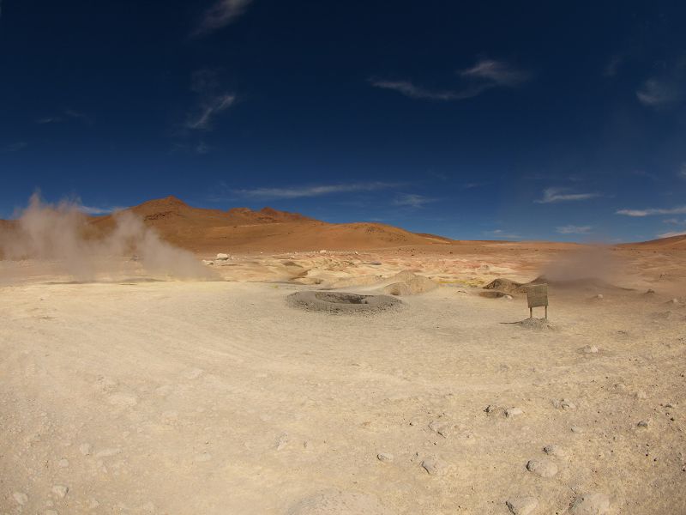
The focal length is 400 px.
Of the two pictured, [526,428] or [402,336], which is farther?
[402,336]

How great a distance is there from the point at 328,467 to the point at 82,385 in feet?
10.5

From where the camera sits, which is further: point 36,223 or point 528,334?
point 36,223

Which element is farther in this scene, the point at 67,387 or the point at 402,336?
the point at 402,336

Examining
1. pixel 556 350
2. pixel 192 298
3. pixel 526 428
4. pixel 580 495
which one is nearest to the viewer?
pixel 580 495

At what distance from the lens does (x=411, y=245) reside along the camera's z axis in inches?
2217

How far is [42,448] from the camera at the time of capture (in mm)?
3350

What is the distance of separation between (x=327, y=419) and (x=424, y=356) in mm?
2696

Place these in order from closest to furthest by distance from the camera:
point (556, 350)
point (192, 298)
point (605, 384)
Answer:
1. point (605, 384)
2. point (556, 350)
3. point (192, 298)

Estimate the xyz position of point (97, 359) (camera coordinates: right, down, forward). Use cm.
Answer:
(-344, 142, 564)

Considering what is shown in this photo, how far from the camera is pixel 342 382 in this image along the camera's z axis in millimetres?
5219

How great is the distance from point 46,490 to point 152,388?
1886 mm

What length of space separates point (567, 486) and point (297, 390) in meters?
2.93

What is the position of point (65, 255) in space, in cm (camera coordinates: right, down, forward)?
(-1163, -9, 1688)

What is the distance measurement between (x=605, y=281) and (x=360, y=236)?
52.2 meters

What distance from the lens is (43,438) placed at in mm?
3502

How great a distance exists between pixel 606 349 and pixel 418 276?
793 centimetres

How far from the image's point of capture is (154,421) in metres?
3.92

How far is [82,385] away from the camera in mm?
4652

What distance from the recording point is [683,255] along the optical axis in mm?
28703

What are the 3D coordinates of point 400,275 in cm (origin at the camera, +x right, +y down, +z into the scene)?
(217, 70, 1529)

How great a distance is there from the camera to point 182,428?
3822mm

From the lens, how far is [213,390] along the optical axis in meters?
4.77
